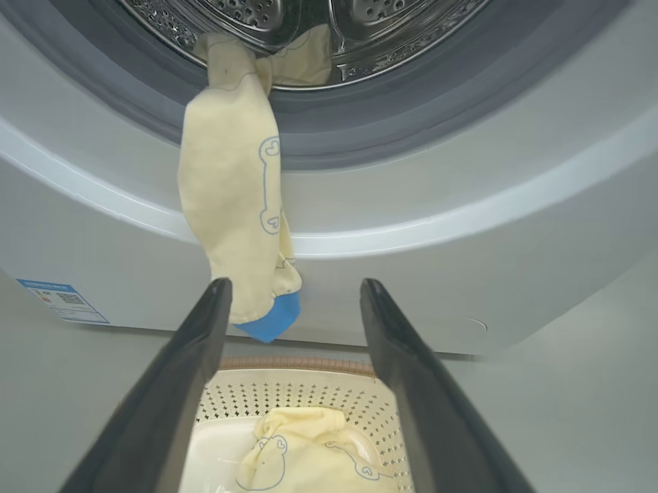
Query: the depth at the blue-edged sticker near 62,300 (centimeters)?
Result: 37.3 cm
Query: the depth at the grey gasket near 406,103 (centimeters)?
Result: 19.8 cm
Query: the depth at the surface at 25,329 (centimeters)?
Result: 43.3 cm
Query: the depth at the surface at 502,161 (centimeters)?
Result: 21.9 cm
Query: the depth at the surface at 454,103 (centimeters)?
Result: 18.8 cm
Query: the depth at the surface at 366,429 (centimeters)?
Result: 39.0 cm
